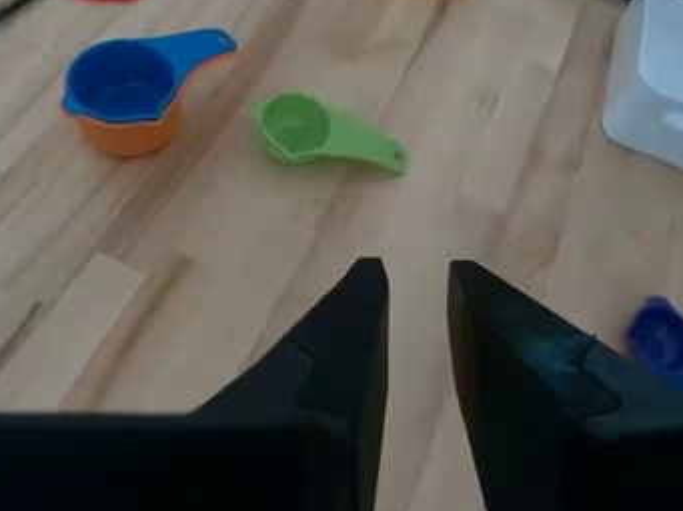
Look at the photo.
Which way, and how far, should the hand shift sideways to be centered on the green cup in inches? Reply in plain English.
The sideways correction needed to align the end effector with the green cup is 2.4 inches to the left.
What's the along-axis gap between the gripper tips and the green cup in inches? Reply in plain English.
The approach depth from the fingertips to the green cup is about 16.7 inches.
